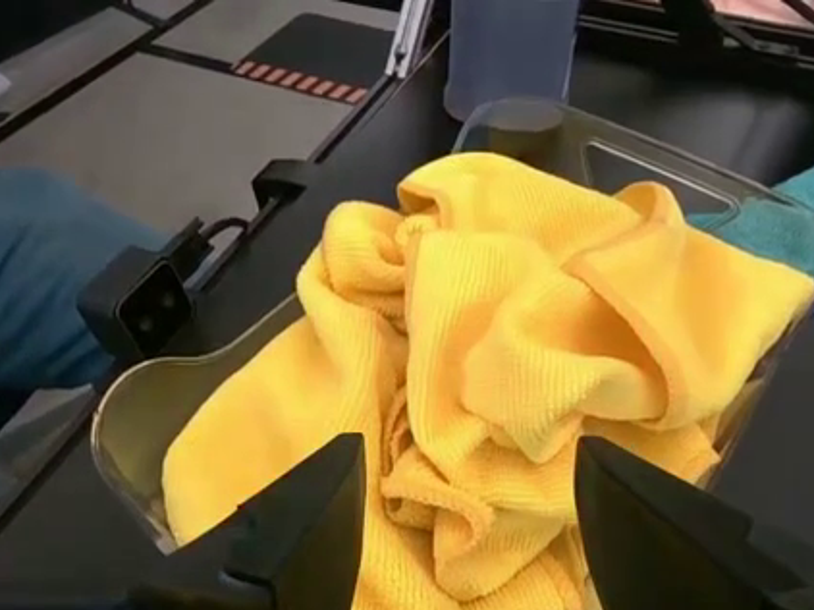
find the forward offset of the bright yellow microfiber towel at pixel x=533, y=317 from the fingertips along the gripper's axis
About 3.0 inches.

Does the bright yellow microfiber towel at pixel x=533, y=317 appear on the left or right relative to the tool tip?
Right.

